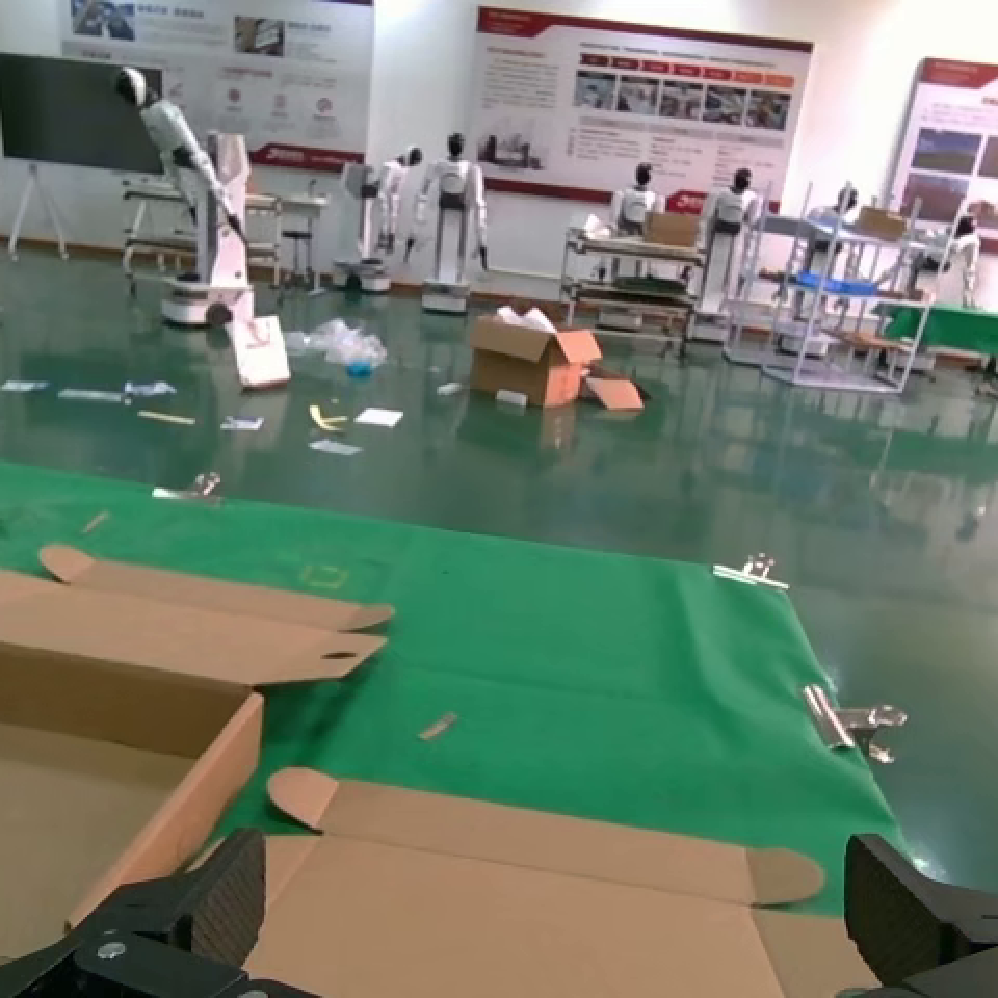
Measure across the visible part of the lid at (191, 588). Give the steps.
Physical size ≈ 29.0 cm
Edge pixels: (43, 561), (378, 623)
Size in the image = √((378 − 43)² + (623 − 561)²) = 341 px
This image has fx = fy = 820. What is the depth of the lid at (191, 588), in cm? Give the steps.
Distance from the camera = focal length × physical size / size in the image = 820 × 29.0 / 341 = 69.7 cm
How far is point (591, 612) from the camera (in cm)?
74.3
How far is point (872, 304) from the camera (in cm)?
639.7
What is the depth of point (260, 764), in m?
0.495
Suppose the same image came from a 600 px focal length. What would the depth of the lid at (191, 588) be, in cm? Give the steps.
Distance from the camera = focal length × physical size / size in the image = 600 × 29.0 / 341 = 51.0 cm
